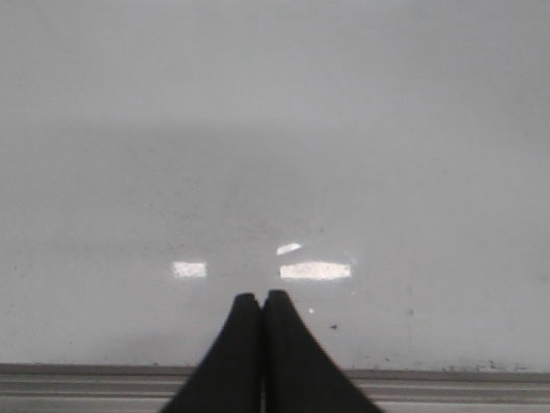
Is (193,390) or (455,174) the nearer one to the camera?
(193,390)

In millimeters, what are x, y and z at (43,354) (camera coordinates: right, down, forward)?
(-69, 44, 151)

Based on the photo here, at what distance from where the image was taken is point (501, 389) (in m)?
0.150

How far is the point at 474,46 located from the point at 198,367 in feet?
0.428

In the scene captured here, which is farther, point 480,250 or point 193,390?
point 480,250

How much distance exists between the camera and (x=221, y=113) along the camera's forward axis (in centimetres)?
15.6

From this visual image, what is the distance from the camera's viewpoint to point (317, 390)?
0.076 metres

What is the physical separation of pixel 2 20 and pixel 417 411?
0.167m

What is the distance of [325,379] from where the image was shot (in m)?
0.079

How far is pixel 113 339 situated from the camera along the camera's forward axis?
0.499 ft

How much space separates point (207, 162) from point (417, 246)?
0.228 ft

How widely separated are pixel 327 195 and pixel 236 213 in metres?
0.029

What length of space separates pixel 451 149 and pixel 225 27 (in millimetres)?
79

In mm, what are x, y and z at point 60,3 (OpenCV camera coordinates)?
(-65, -62, 153)

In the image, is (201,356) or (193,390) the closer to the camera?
(193,390)

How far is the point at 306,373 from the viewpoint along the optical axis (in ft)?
0.263

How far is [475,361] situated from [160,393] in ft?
0.301

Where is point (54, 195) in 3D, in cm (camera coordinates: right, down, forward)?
(-6.7, -0.3, 15.3)

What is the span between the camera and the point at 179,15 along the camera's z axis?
15.5 centimetres

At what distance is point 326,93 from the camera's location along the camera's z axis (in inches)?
6.18

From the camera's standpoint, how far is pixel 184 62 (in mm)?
155
